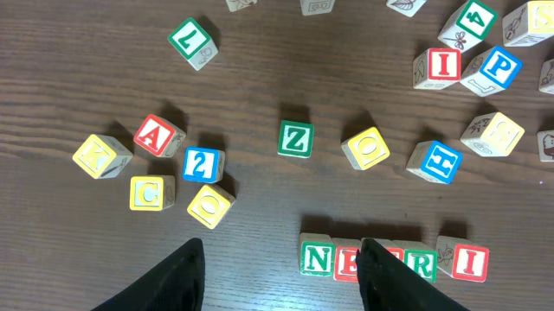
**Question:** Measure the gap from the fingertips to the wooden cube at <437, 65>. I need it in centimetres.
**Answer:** 24.2 centimetres.

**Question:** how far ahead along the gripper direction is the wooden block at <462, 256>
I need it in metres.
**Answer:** That'd be 0.112 metres.

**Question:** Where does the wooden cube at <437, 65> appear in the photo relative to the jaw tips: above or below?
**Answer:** In the photo, the wooden cube at <437, 65> is above the jaw tips.

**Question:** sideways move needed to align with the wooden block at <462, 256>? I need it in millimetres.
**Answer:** Roughly 163 millimetres to the right for the wooden block at <462, 256>.

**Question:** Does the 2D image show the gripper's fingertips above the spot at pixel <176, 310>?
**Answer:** Yes.

